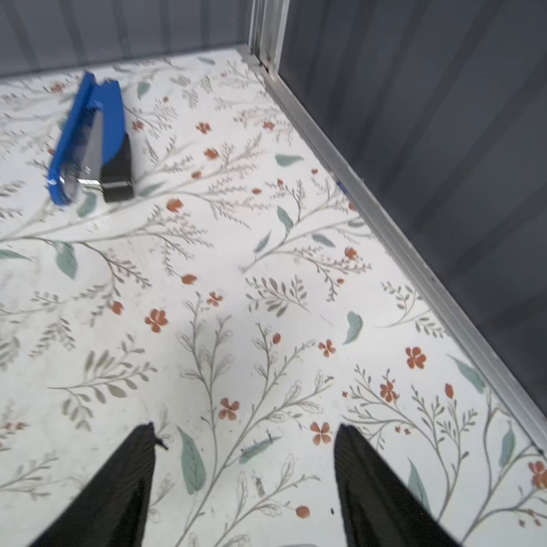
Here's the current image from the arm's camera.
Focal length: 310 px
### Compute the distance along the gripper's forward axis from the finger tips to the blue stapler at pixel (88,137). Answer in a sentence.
The approach-axis offset between the TCP and the blue stapler at pixel (88,137) is 23.5 centimetres.

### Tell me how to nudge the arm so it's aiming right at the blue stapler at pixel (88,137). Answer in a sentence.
Lining up the fingers on the blue stapler at pixel (88,137) means moving them 14.7 centimetres to the left and 6.3 centimetres up.

